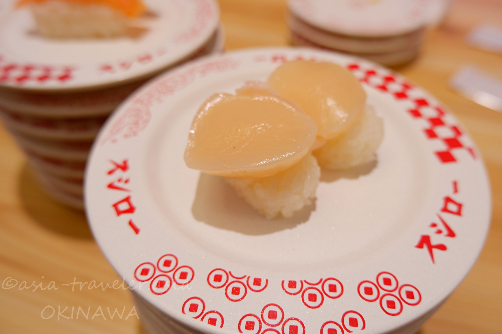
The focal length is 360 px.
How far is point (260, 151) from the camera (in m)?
0.12
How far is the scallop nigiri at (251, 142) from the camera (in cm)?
13.0
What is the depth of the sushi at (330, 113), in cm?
14.3
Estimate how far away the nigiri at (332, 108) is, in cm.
14.3
